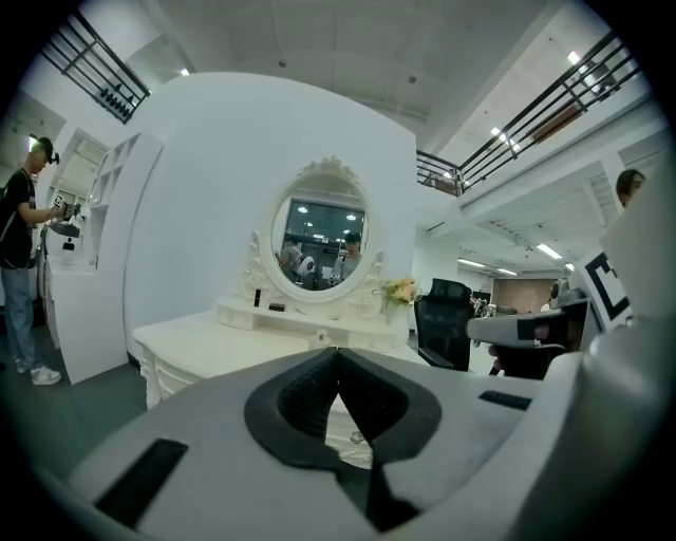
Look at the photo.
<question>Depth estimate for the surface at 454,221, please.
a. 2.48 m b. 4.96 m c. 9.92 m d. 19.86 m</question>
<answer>a</answer>
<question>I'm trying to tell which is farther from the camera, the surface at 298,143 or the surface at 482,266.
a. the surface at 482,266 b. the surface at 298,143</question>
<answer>a</answer>
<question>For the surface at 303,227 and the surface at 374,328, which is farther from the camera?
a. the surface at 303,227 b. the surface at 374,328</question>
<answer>a</answer>
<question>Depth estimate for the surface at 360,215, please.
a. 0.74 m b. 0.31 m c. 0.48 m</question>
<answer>a</answer>
